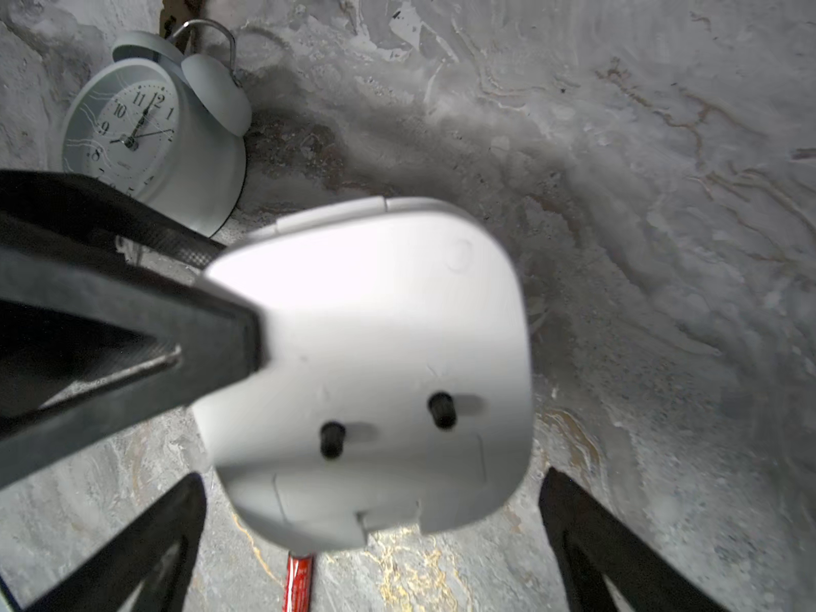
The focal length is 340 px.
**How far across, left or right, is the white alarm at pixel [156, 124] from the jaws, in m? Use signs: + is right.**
-0.143

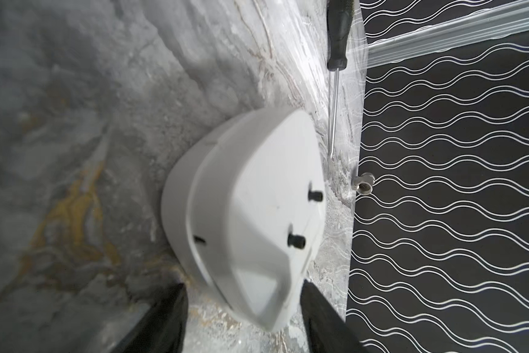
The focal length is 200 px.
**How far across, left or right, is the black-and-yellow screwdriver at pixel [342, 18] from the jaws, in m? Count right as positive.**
0.107

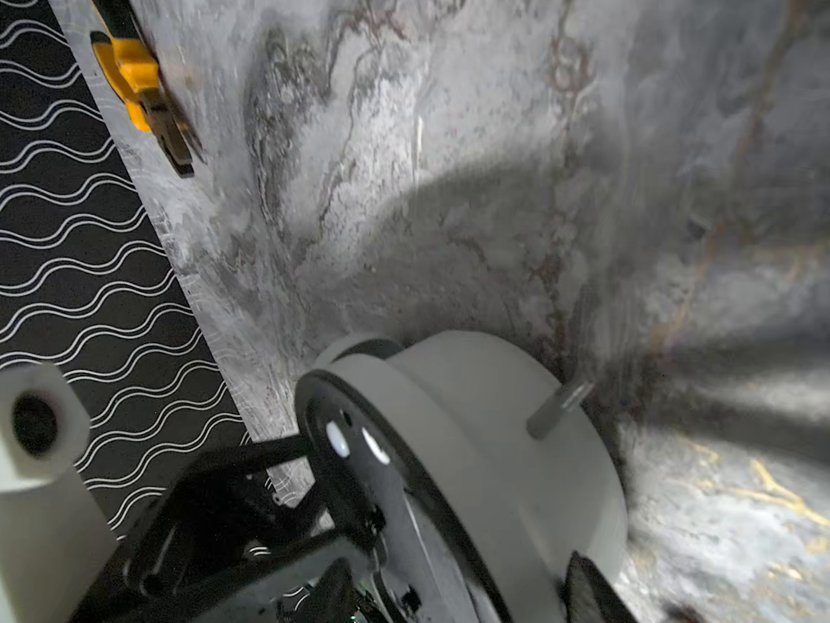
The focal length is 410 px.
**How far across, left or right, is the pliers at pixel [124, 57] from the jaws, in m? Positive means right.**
-0.223

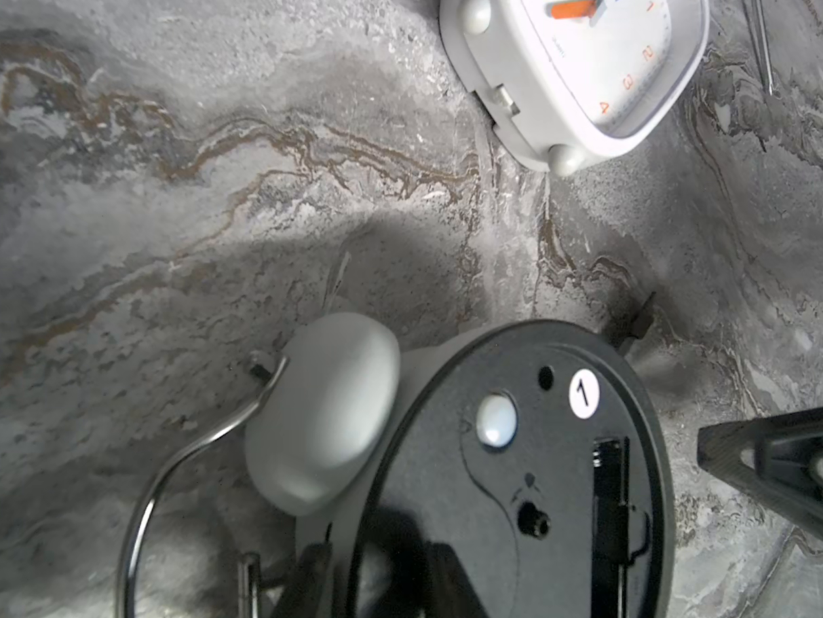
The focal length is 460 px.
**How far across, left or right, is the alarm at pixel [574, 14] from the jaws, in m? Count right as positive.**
0.067

